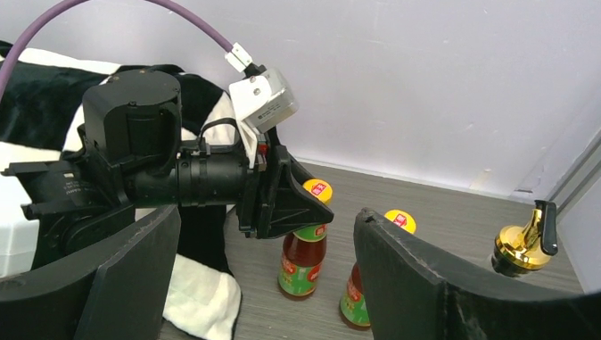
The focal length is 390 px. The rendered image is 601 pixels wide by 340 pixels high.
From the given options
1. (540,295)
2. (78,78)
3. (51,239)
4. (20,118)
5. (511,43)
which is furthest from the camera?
(511,43)

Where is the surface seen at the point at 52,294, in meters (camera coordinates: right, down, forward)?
(-0.043, 0.022, 0.064)

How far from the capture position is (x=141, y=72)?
29.4 cm

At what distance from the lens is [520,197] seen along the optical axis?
2.420 feet

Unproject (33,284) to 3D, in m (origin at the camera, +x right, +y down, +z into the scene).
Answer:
(-0.052, 0.022, 0.070)

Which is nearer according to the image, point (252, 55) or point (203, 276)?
point (203, 276)

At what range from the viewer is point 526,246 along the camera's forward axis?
28.3cm

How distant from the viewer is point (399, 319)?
0.328ft

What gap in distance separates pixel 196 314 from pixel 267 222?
172 mm

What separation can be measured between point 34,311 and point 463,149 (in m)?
0.716

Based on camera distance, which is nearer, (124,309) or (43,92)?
(124,309)

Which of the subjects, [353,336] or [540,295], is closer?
[540,295]

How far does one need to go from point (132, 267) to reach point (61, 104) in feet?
1.446

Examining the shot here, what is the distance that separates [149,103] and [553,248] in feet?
0.960

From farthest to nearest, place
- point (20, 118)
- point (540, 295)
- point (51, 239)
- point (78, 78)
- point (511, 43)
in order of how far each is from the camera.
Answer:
point (511, 43) → point (78, 78) → point (20, 118) → point (51, 239) → point (540, 295)

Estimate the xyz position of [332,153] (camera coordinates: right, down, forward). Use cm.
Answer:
(5.8, -3.2, 73.6)

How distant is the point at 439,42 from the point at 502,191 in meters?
0.328

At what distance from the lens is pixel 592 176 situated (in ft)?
2.168

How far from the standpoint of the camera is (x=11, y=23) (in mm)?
640

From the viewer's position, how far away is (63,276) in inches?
3.01

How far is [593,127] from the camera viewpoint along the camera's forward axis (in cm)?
63.7

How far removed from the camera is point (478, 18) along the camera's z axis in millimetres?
551

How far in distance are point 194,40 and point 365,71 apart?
28.2 cm
